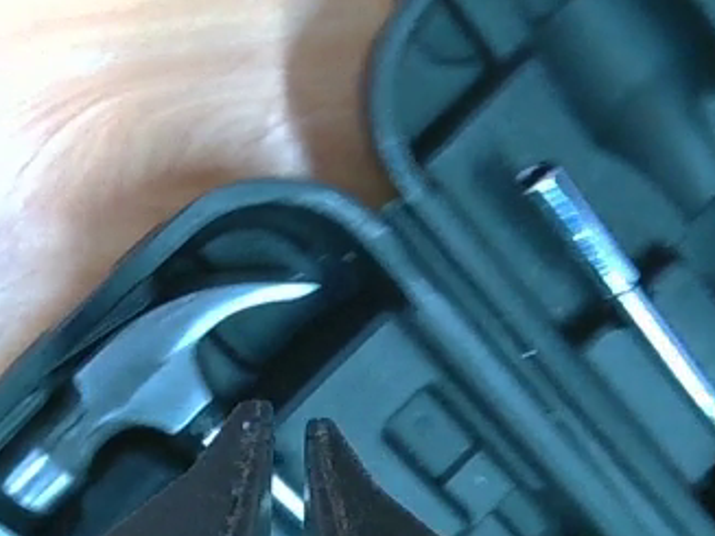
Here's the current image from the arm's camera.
Query: Quick one: depth of the spot at (125, 351)?
Result: 167 mm.
Query: Give me the depth of the spot at (151, 453).
Result: 174 mm.
Query: What distance separates the spot at (86, 478) from the camera?
Result: 173 mm.
Query: How far are the spot at (151, 453) and the spot at (189, 136) from each other?
Result: 69 mm.
Query: Work out which of the spot at (20, 453) and the spot at (501, 154) is closer to the camera.
Result: The spot at (20, 453).
Query: Estimate the camera's range to the spot at (197, 344).
Result: 175 mm.
